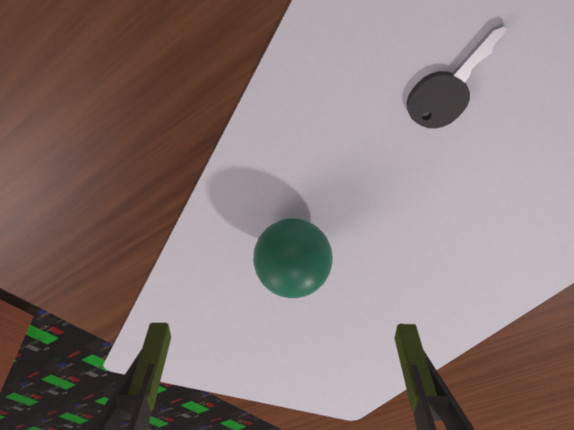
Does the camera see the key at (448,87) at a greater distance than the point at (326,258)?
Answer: nope
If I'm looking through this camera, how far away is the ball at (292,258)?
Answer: 8.2 inches
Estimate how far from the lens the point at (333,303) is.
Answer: 11.5 inches
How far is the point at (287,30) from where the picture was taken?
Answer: 6.6 inches
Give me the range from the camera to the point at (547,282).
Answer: 11.0 inches
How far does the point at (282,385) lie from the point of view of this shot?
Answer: 14.6 inches
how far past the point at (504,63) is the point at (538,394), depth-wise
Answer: 8.5 inches
